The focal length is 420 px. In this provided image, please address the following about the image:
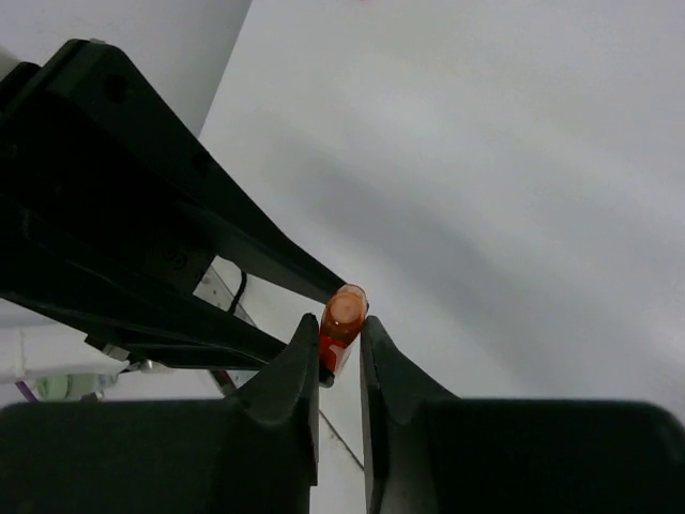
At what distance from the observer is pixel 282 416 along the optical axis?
0.208 feet

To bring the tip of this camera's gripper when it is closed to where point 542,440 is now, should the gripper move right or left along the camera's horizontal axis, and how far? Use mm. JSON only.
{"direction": "right", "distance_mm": 17}

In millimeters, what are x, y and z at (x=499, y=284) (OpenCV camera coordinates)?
(134, 20, 378)

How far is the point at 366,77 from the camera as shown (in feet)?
1.59

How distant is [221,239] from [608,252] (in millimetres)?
300

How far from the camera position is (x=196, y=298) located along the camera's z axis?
0.449 ft

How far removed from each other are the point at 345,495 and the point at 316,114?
1.497 feet

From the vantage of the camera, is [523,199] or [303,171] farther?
[303,171]

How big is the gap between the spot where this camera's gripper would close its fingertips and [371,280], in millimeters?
319

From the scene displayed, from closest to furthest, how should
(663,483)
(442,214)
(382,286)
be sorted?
1. (663,483)
2. (442,214)
3. (382,286)

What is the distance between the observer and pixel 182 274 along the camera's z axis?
0.18m

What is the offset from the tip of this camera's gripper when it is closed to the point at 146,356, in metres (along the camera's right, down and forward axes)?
(-0.082, 0.017, 0.025)

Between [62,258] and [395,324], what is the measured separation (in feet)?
1.18

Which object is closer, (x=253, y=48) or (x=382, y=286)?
(x=382, y=286)

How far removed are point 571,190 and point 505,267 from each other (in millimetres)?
83

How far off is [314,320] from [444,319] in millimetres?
294

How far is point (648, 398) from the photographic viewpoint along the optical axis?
30.6 centimetres

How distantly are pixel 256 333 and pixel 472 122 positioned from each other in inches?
13.20

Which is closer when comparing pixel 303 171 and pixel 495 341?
pixel 495 341

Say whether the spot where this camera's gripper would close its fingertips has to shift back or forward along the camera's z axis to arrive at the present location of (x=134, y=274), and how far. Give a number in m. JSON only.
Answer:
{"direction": "back", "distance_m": 0.022}

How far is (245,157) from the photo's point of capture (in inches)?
24.32

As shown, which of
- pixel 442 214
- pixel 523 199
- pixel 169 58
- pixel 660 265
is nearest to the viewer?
pixel 660 265

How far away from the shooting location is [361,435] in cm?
46.8

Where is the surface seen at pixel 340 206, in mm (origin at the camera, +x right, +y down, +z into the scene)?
(-11, -66, 499)

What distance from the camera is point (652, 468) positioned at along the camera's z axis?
0.03 m

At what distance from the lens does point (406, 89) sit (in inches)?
17.65

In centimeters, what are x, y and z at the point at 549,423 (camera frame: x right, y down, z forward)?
(1.6, 1.3, 3.3)
